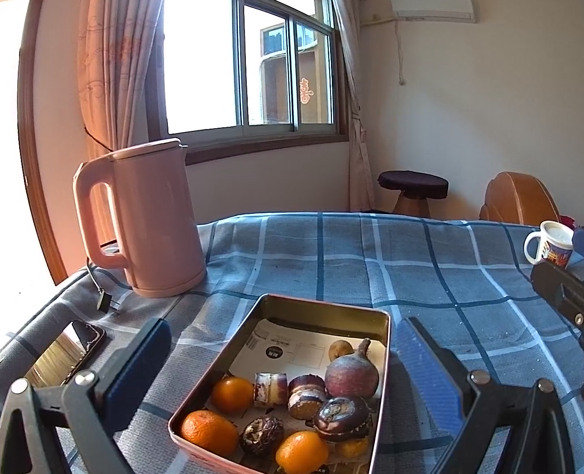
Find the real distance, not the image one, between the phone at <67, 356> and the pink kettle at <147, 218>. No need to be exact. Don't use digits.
Nine inches.
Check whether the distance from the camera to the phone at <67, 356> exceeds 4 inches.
Yes.
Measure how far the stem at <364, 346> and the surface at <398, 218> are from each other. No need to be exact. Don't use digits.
Thirteen inches.
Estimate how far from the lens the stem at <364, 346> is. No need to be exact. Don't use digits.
Nine inches.
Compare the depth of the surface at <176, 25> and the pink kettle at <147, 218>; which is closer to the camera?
The pink kettle at <147, 218>.
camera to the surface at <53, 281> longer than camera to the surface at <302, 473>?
Yes.
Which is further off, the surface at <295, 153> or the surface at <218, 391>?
The surface at <295, 153>.
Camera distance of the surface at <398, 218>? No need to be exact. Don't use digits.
Nineteen inches.
